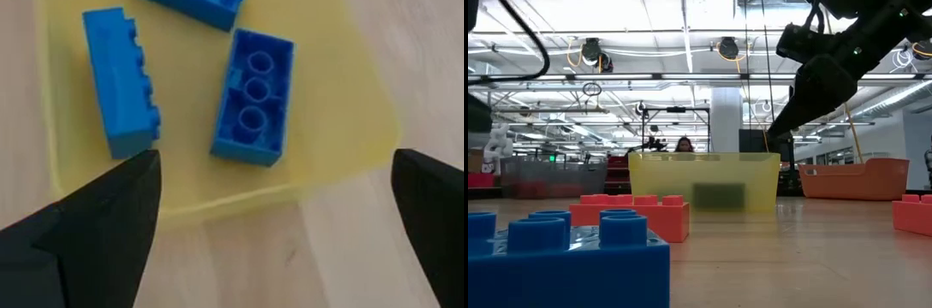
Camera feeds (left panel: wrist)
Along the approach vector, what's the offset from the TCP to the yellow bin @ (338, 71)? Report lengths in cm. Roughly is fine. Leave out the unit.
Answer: 14
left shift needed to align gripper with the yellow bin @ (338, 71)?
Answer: Nope.
